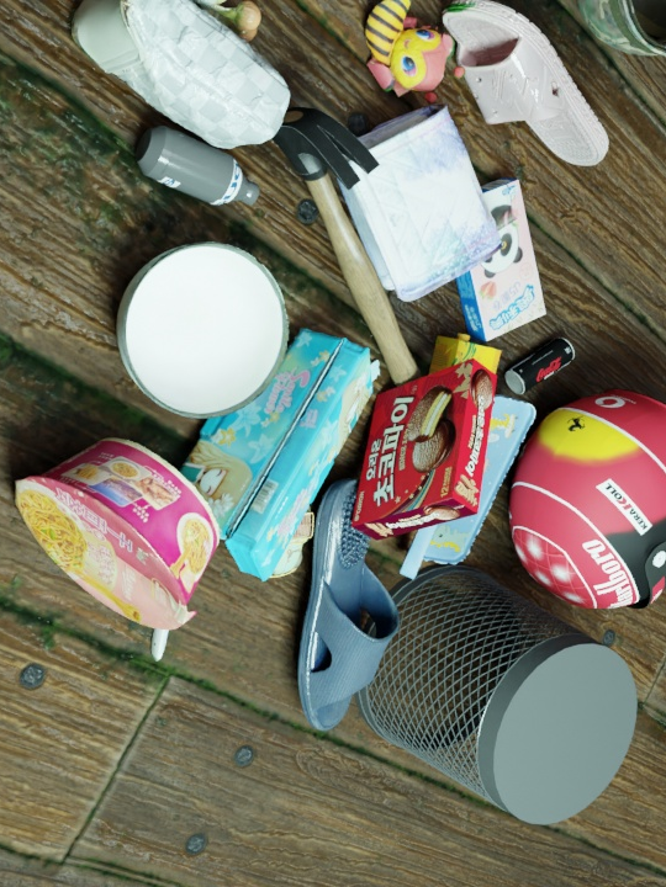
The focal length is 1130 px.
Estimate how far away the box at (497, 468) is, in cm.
119.3
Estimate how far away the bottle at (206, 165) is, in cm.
99.1
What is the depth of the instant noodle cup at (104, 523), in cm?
96.4
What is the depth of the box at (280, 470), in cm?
106.1
